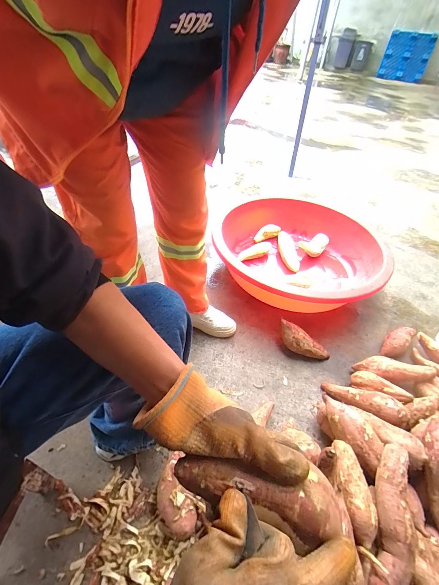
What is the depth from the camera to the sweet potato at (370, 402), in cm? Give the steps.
Opposite edges: (322, 383), (410, 422)
Physical span across the view ≈ 25.8 cm
Apparent span = √((410 - 322)² + (422 - 383)²) = 96 px
Focal length ≈ 280 px
Depth = focal length · physical span / apparent span = 280 · 25.8 / 96 = 75.2 cm
